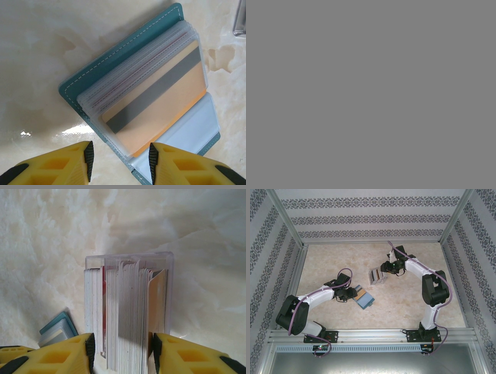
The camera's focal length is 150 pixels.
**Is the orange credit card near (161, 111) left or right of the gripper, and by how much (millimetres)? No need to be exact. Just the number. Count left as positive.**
-30

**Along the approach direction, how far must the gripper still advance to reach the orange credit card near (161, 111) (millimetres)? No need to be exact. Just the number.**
27

